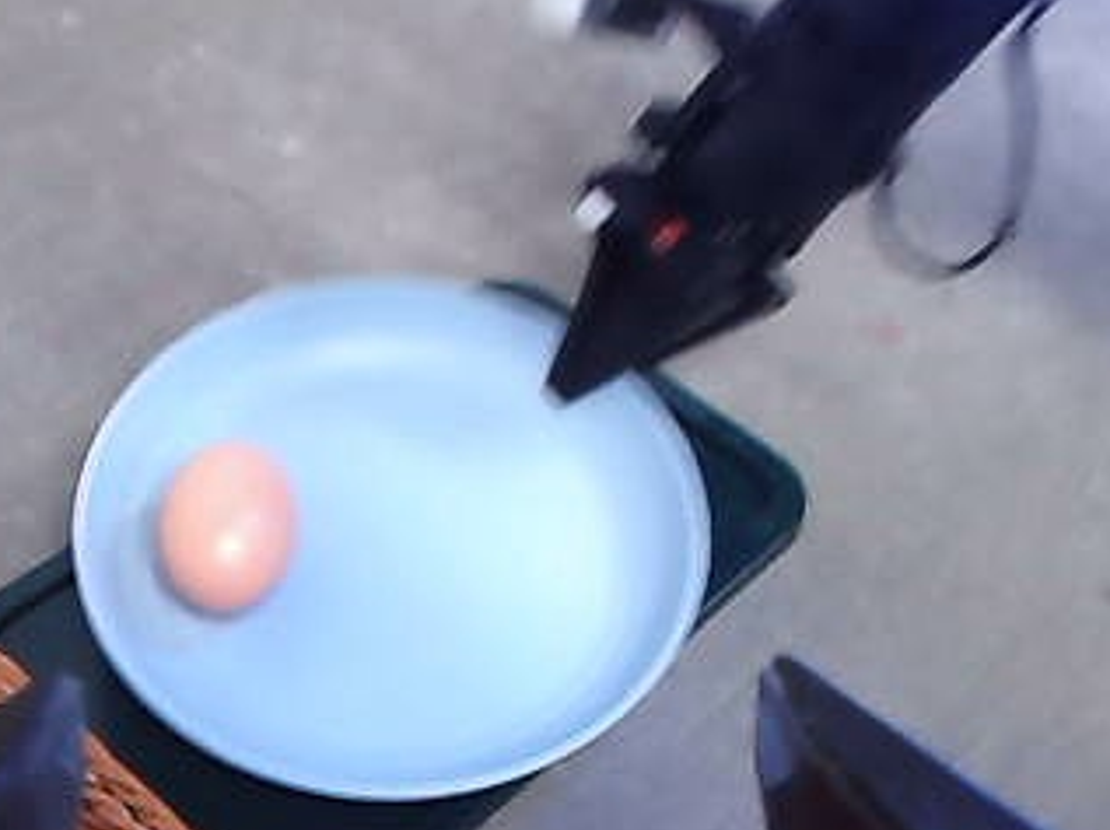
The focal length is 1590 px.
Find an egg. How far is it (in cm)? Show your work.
Location: (232, 509)
Edges: (159, 527), (295, 527)
Size in pixels = 295 - 159 = 136 px
Physical size ≈ 4.5 cm
Depth = focal length · physical size / size in pixels = 1590 · 4.5 / 136 = 52.6 cm
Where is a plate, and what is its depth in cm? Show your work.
Location: (488, 590)
Edges: (75, 537), (709, 537)
Size in pixels = 709 - 75 = 634 px
Physical size ≈ 21.3 cm
Depth = focal length · physical size / size in pixels = 1590 · 21.3 / 634 = 53.4 cm
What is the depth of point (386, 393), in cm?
60.0
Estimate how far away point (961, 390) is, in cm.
62.6
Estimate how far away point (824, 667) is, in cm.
53.2
